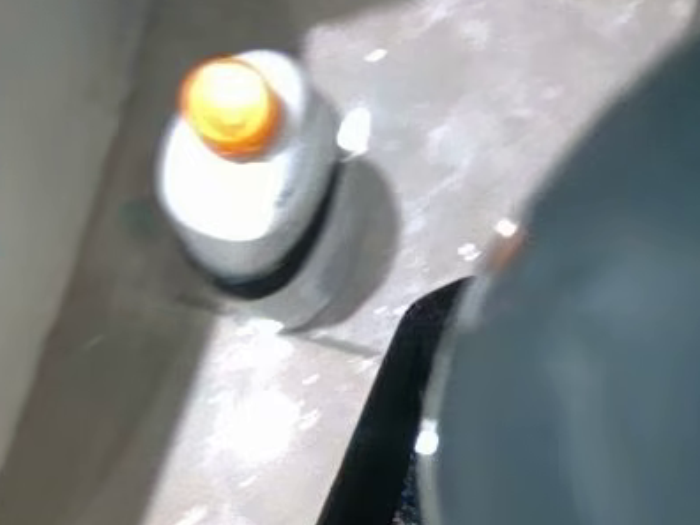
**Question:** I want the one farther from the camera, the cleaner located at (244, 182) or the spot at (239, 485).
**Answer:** The spot at (239, 485)

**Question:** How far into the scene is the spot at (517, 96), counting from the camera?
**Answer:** 0.651 m

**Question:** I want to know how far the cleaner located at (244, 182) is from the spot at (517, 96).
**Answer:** 0.283 m

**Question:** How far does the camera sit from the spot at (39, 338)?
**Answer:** 0.664 m

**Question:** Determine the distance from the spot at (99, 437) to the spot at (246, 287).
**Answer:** 0.188 m

